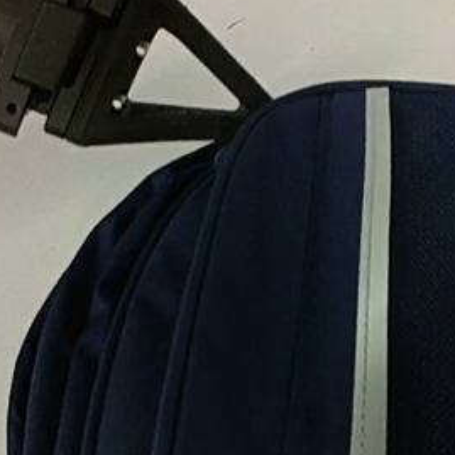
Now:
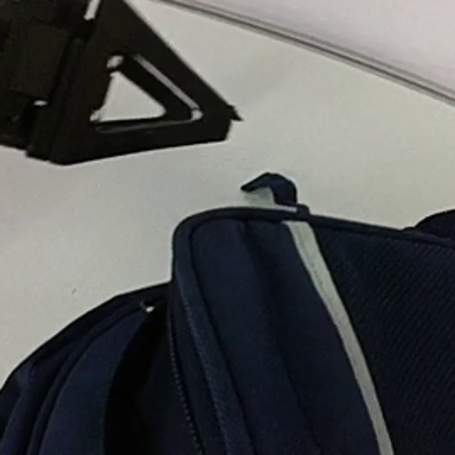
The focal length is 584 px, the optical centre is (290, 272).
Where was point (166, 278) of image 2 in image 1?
hidden
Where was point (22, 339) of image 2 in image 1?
hidden
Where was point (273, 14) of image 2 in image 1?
out of view
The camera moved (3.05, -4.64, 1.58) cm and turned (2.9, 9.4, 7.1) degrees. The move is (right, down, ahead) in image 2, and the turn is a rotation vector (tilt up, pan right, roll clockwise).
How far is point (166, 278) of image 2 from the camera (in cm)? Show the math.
In image 1: hidden, so can't triangulate
Depth ≈ 36.8 cm
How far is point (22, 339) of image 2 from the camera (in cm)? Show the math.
In image 1: hidden, so can't triangulate
Depth ≈ 33.7 cm
